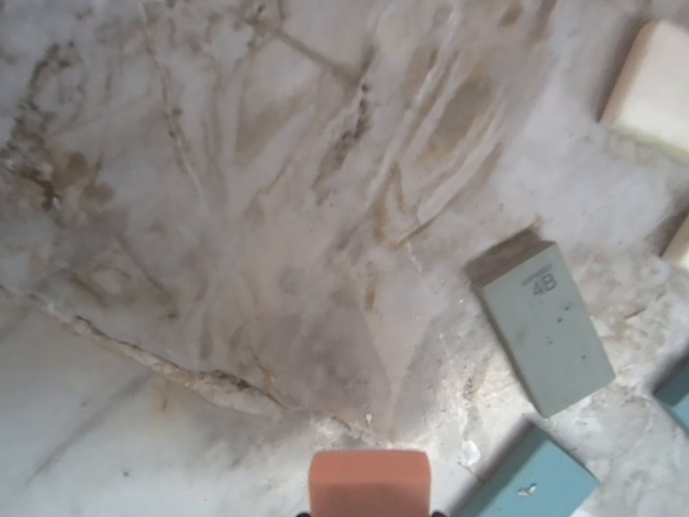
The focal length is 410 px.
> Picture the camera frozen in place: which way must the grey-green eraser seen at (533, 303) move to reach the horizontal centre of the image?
left
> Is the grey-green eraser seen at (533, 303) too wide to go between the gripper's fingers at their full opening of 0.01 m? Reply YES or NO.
YES
